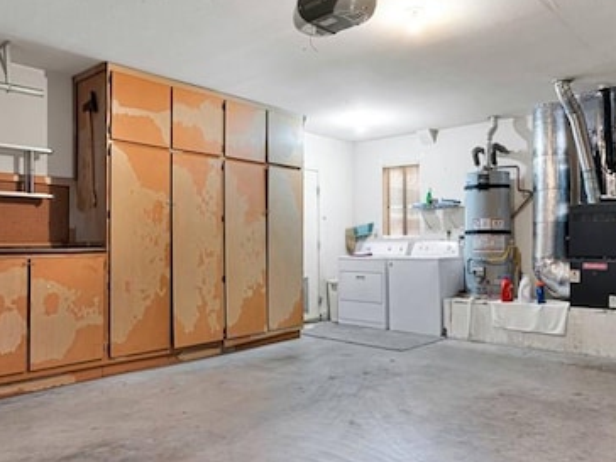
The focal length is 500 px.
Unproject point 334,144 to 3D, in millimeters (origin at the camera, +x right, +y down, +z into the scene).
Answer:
(367, -1235, 7181)

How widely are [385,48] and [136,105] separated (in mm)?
2111

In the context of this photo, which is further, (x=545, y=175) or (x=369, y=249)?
(x=369, y=249)

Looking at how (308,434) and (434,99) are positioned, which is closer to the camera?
(308,434)

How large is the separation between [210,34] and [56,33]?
1072mm

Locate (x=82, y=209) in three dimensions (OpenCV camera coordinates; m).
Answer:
(-1.97, -0.19, 4.29)

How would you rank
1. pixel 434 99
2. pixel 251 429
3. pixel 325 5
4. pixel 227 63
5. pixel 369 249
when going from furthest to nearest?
pixel 369 249 > pixel 434 99 > pixel 227 63 > pixel 251 429 > pixel 325 5

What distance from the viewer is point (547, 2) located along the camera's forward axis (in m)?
3.15

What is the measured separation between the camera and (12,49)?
12.2ft

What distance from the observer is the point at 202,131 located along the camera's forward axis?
4.69m

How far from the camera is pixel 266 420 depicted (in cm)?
295

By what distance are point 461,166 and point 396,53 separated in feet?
9.27

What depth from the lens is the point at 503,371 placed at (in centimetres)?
418

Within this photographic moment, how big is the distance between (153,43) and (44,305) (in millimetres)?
2084

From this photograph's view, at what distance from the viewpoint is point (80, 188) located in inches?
169

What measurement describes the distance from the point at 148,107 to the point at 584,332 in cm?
453

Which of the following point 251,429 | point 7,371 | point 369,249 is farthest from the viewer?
point 369,249

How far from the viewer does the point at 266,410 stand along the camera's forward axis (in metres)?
3.14

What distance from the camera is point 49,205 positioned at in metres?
4.20

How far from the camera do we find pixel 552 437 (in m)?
2.72

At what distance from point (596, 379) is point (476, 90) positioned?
2792mm

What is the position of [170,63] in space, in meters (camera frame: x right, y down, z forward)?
(-1.14, -1.37, 4.07)

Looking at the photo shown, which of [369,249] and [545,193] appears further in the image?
[369,249]
